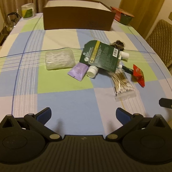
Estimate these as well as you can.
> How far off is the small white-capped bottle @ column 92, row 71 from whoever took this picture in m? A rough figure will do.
~0.26 m
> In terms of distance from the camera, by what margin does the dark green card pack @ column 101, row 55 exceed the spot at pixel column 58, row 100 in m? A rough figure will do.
~0.05 m
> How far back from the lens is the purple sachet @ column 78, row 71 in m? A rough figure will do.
~0.27 m
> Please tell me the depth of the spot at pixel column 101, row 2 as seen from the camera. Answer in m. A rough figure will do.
~0.47 m
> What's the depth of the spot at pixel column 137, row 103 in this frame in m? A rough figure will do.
~0.26 m
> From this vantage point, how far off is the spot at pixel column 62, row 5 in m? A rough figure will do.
~0.46 m
